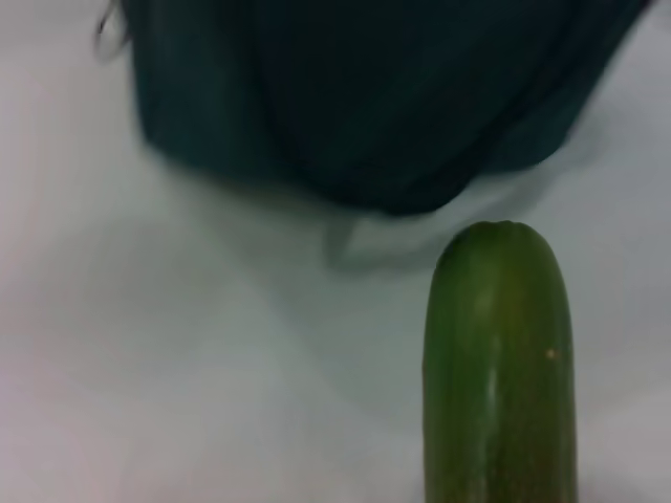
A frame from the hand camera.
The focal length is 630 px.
Operator: I need to know: is point column 4, row 364 over 520 mm from the camera? (Y/N)
Robot: N
Operator: Is point column 230, row 285 in excess of 600 mm from the lens? (Y/N)
Robot: N
Operator: Could you check which is nearer to the camera, point column 27, row 372 or point column 602, row 117? Tell me briefly.
Robot: Point column 27, row 372, I think.
